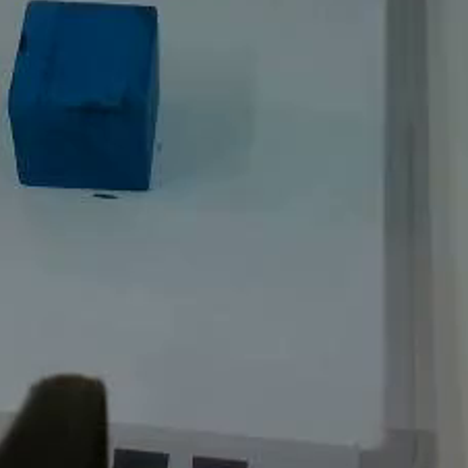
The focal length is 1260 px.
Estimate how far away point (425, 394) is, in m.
0.422
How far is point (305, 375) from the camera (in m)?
0.426
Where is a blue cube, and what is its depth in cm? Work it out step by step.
Position in the image: (83, 98)
Endpoints: (79, 186), (88, 2)
Apparent size = sqrt((88 - 79)**2 + (186 - 2)**2) = 184 px
Physical size ~ 6.9 cm
Depth = focal length * physical size / apparent size = 1260 * 6.9 / 184 = 47.2 cm
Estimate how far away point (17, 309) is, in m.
0.447
